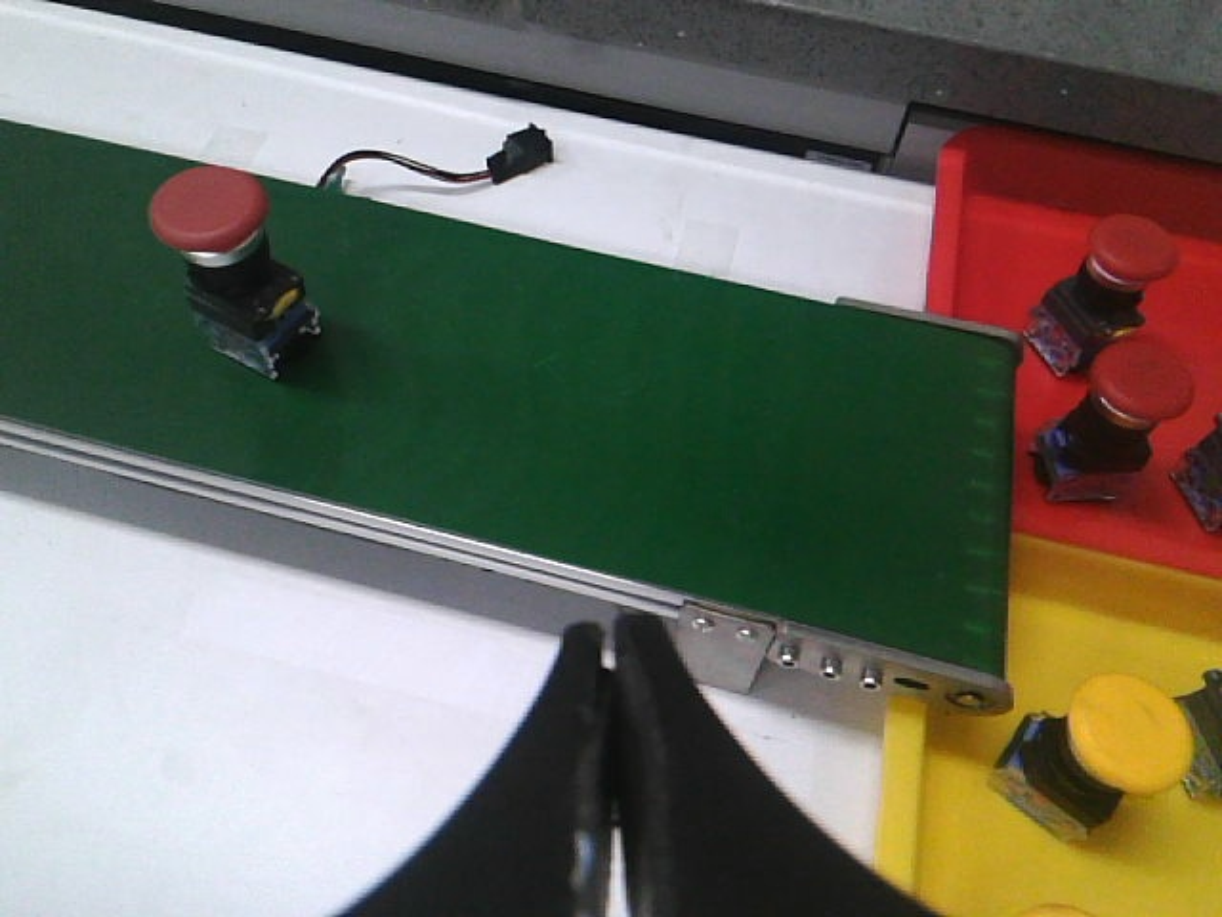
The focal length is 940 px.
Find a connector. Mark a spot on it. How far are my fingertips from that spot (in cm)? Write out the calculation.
Where the fingertips would meet: pixel (628, 694), depth ≈ 11.7 cm
Connector: pixel (527, 148), depth ≈ 53.8 cm
Forward = object depth - fingertip depth = 53.8 - 11.7 = 42.1 cm
Right of the fingertips ≈ -4.7 cm
Down from the fingertips ≈ -19.6 cm
Total distance = √(forward² + right² + down²) = √(42.1² + (-4.7)² + (-19.6)²) = 46.7 cm
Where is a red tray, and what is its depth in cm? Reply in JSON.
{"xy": [1024, 195], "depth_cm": 53.0}
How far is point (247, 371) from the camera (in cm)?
37.1
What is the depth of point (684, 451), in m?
0.359
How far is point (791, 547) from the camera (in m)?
0.338
